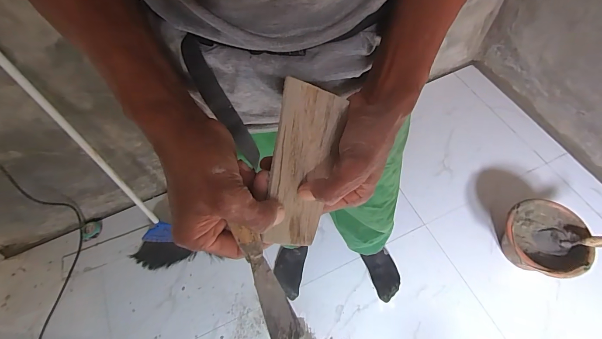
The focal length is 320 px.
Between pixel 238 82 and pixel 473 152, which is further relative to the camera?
pixel 473 152

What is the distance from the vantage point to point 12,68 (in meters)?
0.75

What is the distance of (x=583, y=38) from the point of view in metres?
1.16

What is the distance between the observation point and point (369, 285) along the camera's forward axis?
120.7 cm

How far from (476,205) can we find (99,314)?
1548 mm

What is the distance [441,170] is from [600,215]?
69.4 cm

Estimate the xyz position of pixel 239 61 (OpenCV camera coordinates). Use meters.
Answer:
(-0.065, -0.113, 0.336)

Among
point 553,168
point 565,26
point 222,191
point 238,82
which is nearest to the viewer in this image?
point 222,191

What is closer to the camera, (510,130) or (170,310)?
(170,310)

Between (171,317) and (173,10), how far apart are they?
1.17 metres

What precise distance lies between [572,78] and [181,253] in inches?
67.17

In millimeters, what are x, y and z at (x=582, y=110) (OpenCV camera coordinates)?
(1167, -245, 1324)

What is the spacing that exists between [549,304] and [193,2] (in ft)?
5.06

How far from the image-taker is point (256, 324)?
1.15 metres

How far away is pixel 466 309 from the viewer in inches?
46.81

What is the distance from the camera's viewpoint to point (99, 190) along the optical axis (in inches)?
49.89

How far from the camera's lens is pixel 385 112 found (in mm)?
301

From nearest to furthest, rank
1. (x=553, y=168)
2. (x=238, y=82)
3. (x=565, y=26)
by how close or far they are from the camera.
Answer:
(x=238, y=82) < (x=565, y=26) < (x=553, y=168)

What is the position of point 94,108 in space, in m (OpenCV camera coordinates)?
(-0.608, -0.181, 0.942)

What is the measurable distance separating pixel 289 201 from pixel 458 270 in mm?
1196

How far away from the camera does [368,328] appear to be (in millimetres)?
1140

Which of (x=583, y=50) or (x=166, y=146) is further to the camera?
(x=583, y=50)

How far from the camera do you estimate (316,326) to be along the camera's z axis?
45.15 inches
